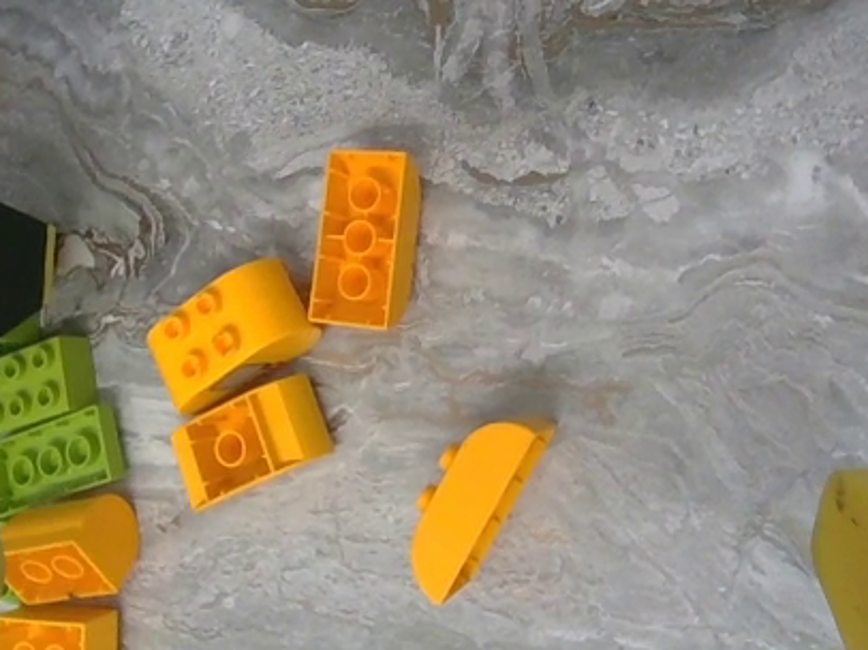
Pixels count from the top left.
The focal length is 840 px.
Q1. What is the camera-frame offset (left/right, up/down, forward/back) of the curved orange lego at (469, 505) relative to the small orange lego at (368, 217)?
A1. 0.033 m to the right; 0.090 m down; 0.046 m back.

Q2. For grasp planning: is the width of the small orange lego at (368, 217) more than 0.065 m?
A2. No.

